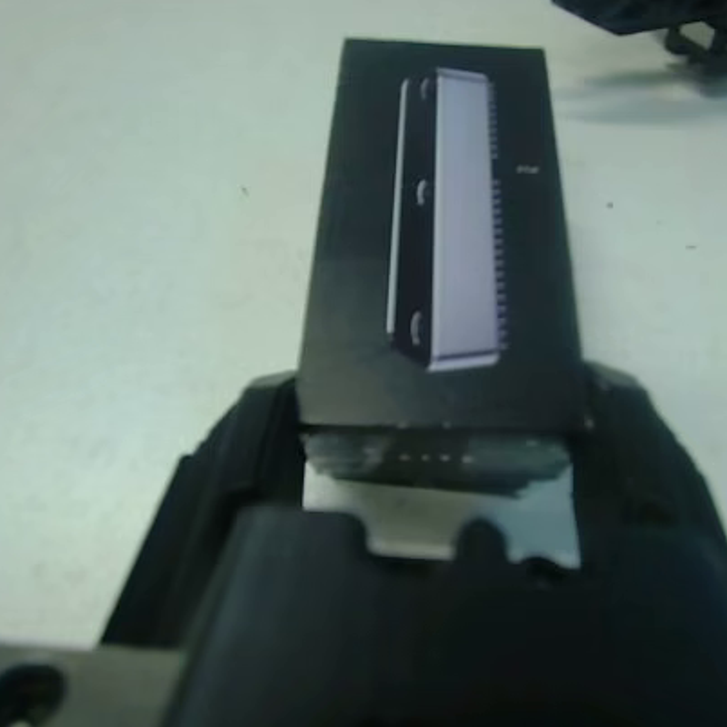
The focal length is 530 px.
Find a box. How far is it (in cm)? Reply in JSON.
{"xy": [442, 375], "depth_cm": 10.1}
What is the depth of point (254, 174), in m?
0.194
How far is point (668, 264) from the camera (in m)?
0.184
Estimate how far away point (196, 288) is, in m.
0.169
